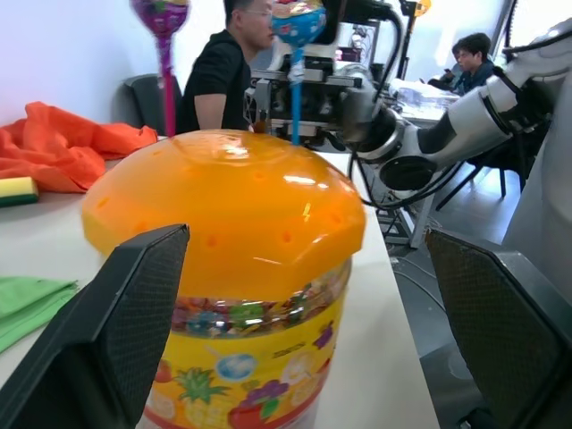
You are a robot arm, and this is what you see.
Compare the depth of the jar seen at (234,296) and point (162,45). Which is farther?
Point (162,45).

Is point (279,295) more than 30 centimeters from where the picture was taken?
No.

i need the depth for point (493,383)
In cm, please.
About 7.1 centimeters.

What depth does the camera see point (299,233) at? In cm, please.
About 14.6 centimeters.

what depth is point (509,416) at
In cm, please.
About 6.6 centimeters.

